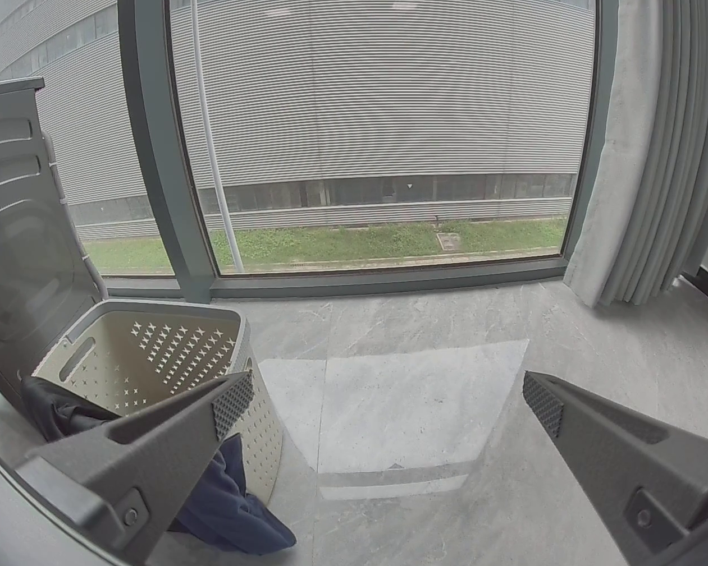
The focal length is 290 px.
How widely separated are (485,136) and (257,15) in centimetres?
79.6

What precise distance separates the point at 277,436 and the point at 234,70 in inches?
37.87

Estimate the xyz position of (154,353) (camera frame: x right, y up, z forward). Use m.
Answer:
(-0.434, -0.168, 0.580)

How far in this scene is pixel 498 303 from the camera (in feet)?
3.131

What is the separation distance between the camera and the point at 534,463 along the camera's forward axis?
52.2 cm

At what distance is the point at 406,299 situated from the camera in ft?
3.347

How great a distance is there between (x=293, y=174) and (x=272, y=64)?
0.346 m

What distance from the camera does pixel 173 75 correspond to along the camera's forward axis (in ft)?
2.241

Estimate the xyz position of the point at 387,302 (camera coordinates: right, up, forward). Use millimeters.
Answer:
(114, -69, 1019)

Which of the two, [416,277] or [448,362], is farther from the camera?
[416,277]

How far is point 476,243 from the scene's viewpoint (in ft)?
3.400

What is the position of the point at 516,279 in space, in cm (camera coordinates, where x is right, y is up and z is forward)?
(61.9, -0.4, 102.9)

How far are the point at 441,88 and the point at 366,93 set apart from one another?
22.9cm

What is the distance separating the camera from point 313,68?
69.3cm

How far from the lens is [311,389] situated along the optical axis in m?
0.757

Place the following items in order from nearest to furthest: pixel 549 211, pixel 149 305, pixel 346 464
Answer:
pixel 149 305, pixel 346 464, pixel 549 211

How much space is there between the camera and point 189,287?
3.157ft

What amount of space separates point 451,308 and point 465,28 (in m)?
0.895

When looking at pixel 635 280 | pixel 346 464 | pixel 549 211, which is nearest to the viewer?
pixel 346 464

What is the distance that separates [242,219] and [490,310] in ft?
2.977

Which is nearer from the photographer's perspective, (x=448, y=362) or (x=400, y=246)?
(x=448, y=362)

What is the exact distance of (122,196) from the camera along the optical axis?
2.951 ft

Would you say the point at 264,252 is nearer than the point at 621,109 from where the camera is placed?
No
